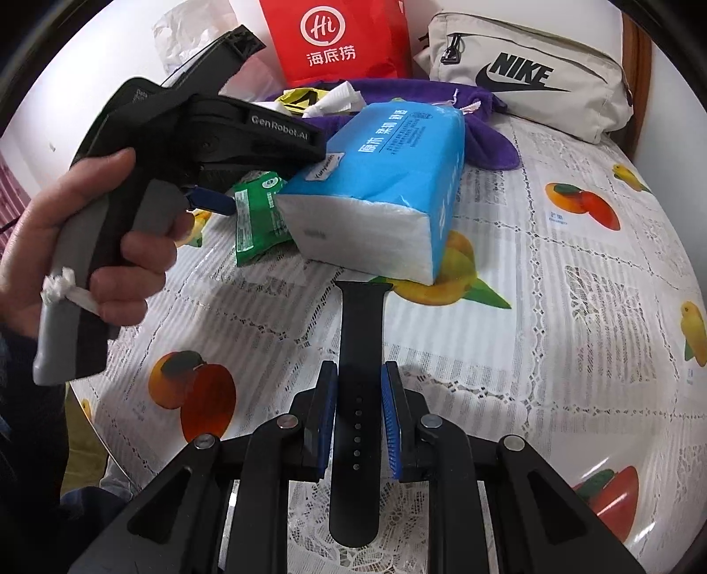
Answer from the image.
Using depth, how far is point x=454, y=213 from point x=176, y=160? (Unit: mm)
It's about 178mm.
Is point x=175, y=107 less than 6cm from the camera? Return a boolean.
False
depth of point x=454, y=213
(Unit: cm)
18.3cm from the camera.
